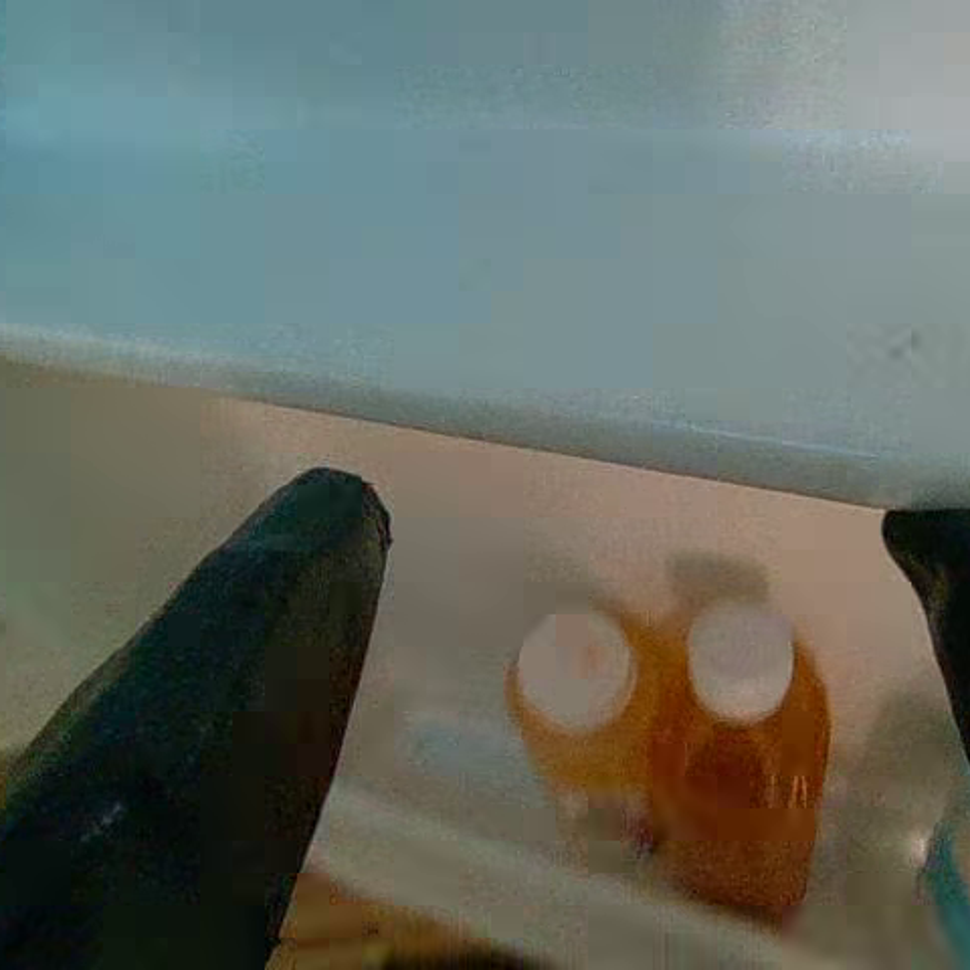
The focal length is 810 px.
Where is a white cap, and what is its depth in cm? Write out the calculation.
Position in the image: (738, 645)
Edge pixels: (740, 605), (740, 720)
Size in pixels = 720 - 605 = 115 px
True size ~ 3.0 cm
Distance = focal length * true size / size in pixels = 810 * 3.0 / 115 = 21.1 cm
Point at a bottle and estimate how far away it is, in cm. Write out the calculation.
Position in the image: (742, 736)
Edge pixels: (655, 746), (823, 772)
Size in pixels = sqrt((823 - 655)**2 + (772 - 746)**2) = 170 px
True size ~ 4.8 cm
Distance = focal length * true size / size in pixels = 810 * 4.8 / 170 = 22.9 cm
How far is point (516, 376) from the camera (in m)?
0.103
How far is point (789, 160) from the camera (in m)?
0.129
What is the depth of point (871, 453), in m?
0.090
